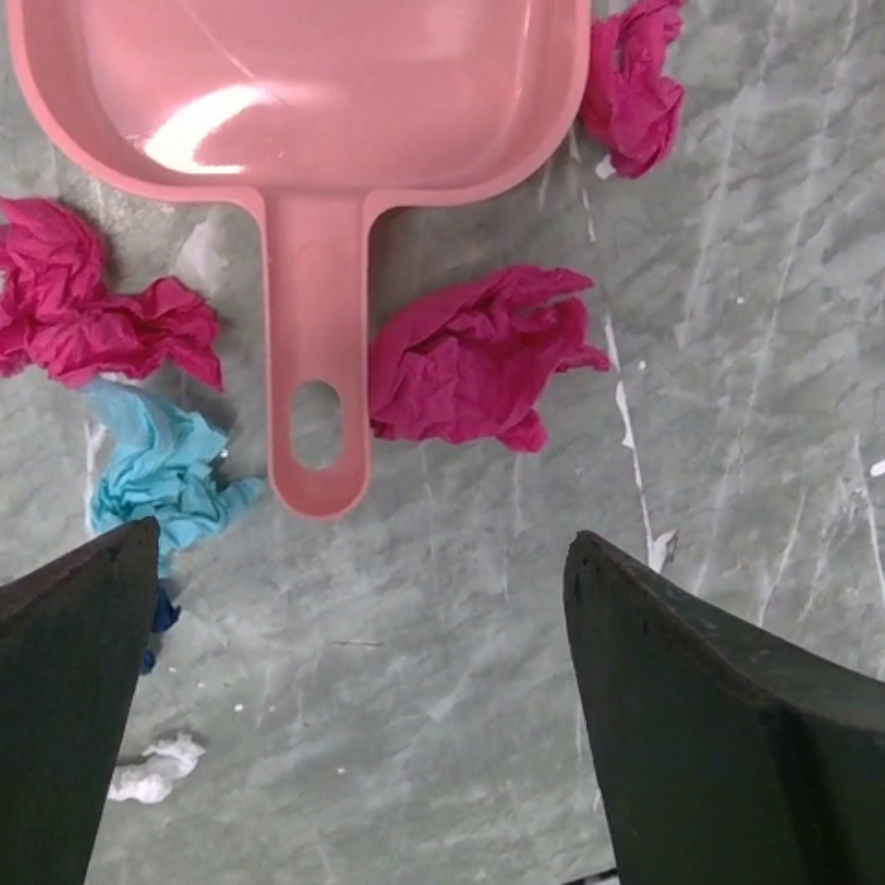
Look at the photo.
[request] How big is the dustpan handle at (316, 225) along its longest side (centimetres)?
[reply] 8 centimetres
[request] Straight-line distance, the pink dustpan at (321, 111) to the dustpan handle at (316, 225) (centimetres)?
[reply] 4 centimetres
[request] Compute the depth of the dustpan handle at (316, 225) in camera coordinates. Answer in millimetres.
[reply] 200 millimetres
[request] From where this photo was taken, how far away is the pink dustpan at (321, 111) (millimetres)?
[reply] 218 millimetres
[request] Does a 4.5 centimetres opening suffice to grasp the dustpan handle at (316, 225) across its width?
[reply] yes
